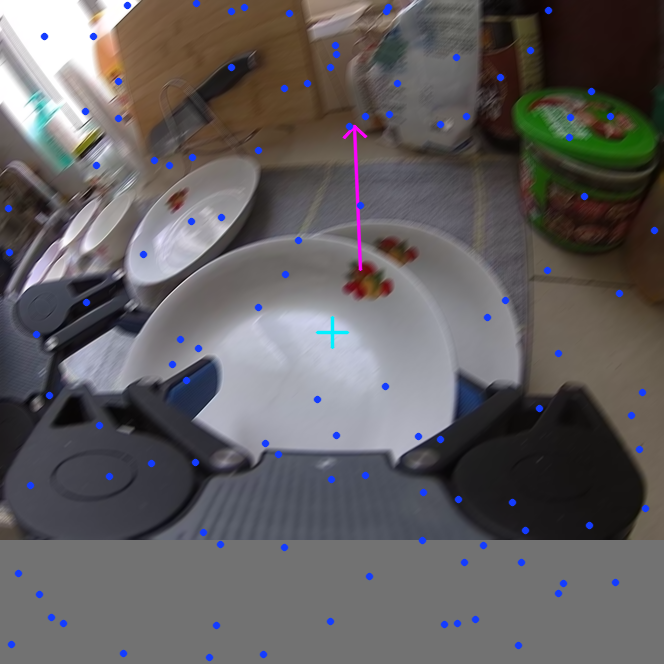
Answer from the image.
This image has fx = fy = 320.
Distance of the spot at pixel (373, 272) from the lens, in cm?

The spot at pixel (373, 272) sits 15.6cm from the camera.

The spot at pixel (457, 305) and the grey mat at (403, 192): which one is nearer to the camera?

Between the spot at pixel (457, 305) and the grey mat at (403, 192), the lens is nearest to the spot at pixel (457, 305).

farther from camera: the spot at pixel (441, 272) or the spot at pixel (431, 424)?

In terms of distance to the camera, between the spot at pixel (441, 272) and the spot at pixel (431, 424) the larger belongs to the spot at pixel (441, 272).

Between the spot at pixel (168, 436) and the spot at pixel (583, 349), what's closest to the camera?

Looking at the spot at pixel (168, 436) and the spot at pixel (583, 349), the camera sits closer to the spot at pixel (168, 436).

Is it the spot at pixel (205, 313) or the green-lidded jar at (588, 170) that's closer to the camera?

Between the spot at pixel (205, 313) and the green-lidded jar at (588, 170), the one that comes first in depth is the green-lidded jar at (588, 170).

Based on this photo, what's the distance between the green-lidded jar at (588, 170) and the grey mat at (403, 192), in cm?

The segment joining the green-lidded jar at (588, 170) and the grey mat at (403, 192) has a length of 15.7cm.

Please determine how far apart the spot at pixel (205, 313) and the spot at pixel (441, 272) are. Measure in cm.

Straight-line distance, the spot at pixel (205, 313) to the spot at pixel (441, 272): 13.8cm.

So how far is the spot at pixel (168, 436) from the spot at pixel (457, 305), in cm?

The spot at pixel (168, 436) and the spot at pixel (457, 305) are 15.4cm apart.

